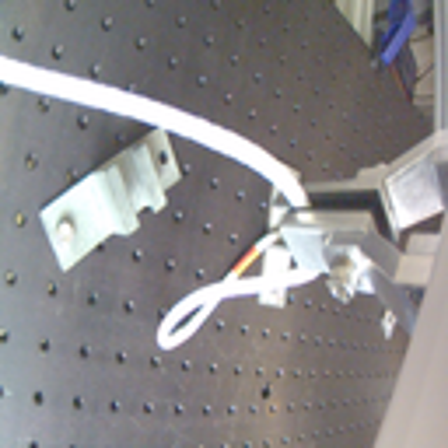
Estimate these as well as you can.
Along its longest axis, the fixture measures 0.087 m.
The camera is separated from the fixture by 0.187 m.
